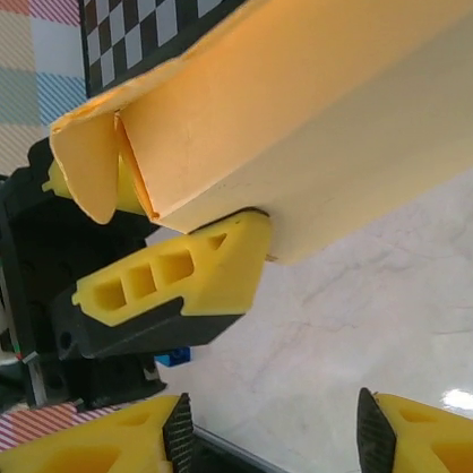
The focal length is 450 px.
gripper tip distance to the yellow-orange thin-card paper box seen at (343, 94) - 2.9 in
